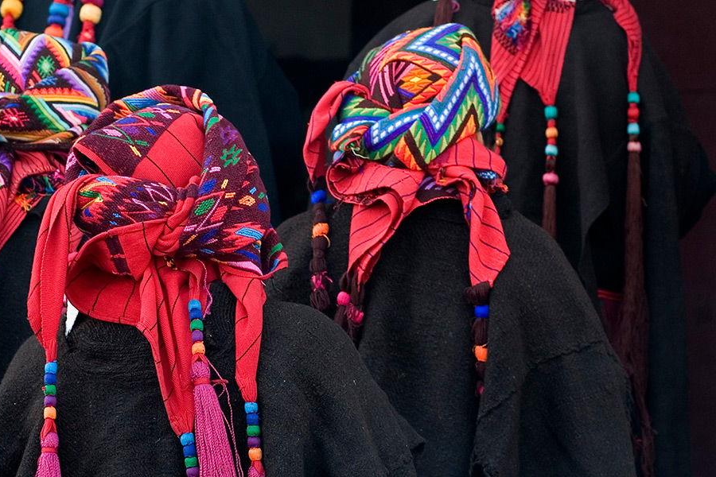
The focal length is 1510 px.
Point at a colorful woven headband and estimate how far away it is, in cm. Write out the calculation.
Location: (406, 161)
Endpoints: (355, 335), (424, 29)
Size in pixels = sqrt((424 - 355)**2 + (335 - 29)**2) = 314 px
Physical size ~ 41.0 cm
Distance from the camera = focal length * physical size / size in pixels = 1510 * 41.0 / 314 = 197.2 cm
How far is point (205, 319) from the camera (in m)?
1.676
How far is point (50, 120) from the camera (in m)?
2.109
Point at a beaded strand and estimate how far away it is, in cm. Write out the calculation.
Location: (550, 172)
Endpoints: (550, 105), (550, 234)
Size in pixels = 234 - 105 = 129 px
Physical size ~ 19.8 cm
Distance from the camera = focal length * physical size / size in pixels = 1510 * 19.8 / 129 = 231.8 cm
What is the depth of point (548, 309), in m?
1.925
